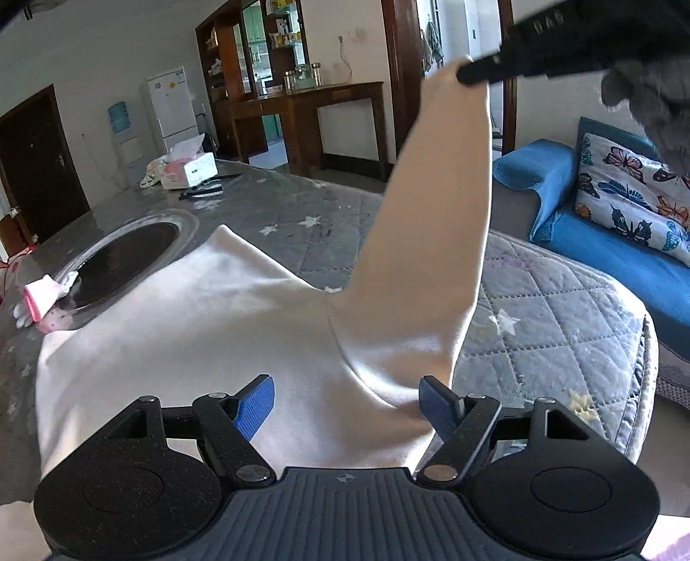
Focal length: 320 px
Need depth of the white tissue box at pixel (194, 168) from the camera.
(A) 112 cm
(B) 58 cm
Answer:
B
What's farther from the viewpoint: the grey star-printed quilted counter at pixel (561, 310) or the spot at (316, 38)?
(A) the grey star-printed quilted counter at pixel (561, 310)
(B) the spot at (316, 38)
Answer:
B
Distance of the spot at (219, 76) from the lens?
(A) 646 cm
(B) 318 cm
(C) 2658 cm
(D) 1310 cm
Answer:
B
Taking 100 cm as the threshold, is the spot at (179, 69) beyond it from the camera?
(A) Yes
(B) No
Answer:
A
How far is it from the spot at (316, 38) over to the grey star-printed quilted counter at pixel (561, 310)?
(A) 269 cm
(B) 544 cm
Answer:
A
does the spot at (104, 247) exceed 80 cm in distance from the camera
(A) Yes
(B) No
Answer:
B
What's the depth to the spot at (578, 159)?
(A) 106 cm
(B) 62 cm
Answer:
A
